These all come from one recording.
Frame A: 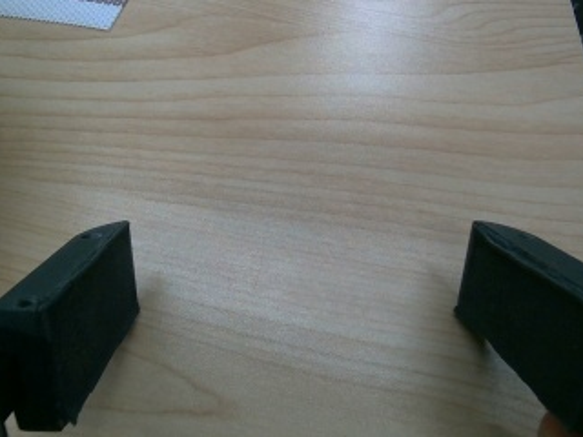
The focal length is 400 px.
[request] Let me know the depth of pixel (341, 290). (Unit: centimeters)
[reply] The camera is 10.6 cm from pixel (341, 290).
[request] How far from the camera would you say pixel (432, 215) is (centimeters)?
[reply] About 11.8 cm from the camera.
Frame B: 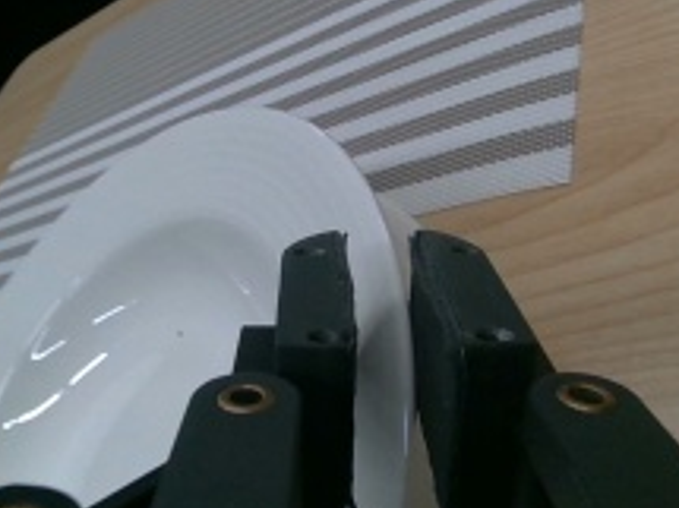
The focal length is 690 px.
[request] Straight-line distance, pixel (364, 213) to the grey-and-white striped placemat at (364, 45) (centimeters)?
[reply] Looks like 21.5 cm.
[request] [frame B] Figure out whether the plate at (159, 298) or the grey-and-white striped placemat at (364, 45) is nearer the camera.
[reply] The plate is nearer the lens.
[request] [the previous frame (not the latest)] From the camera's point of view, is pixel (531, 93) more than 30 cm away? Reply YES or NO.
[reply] NO
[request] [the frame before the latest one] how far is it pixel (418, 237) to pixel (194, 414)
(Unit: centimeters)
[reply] ~7.5 cm
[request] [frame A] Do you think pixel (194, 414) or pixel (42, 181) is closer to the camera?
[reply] It's pixel (194, 414).
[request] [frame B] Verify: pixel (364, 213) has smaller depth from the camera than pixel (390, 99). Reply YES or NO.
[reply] YES
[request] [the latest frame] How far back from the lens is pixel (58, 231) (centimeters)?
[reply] Around 22.1 cm.
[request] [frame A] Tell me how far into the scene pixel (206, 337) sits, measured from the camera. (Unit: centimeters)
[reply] 9.8 cm, roughly.
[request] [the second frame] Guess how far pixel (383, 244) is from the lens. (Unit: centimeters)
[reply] About 10.8 cm.
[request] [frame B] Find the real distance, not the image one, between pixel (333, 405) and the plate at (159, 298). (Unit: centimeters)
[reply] I'd say 13.6 cm.
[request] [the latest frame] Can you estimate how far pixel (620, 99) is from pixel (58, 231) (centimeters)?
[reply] Approximately 18.2 cm.
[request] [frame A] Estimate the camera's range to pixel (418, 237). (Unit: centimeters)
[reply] That's 11.5 cm.
